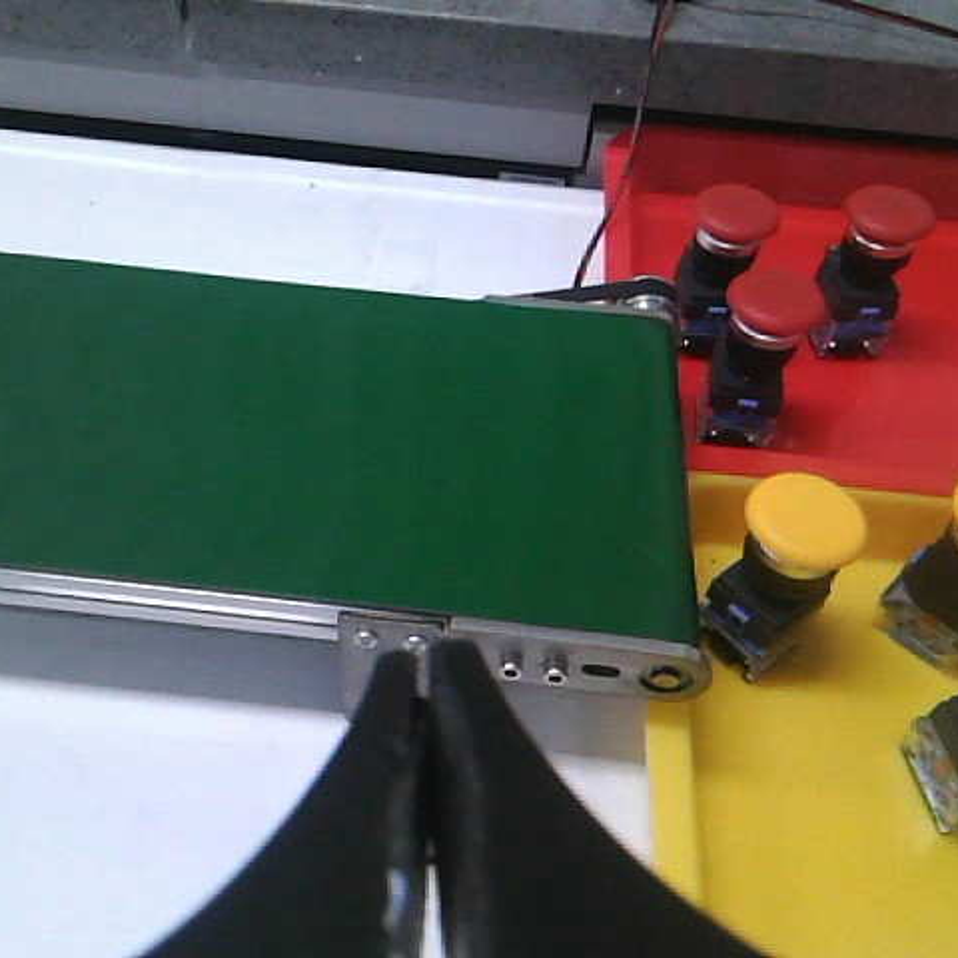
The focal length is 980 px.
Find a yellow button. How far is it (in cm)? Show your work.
Location: (805, 519)
Opposite edges: (764, 481), (845, 561)
Apparent size = √((845 - 764)² + (561 - 481)²) = 114 px
Real size ≈ 3.5 cm
Distance = focal length · real size / apparent size = 980 · 3.5 / 114 = 30.1 cm
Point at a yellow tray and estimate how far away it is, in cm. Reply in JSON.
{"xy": [791, 819], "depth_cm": 32.9}
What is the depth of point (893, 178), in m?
0.540
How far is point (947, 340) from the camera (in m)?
0.487
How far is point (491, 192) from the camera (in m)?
0.568
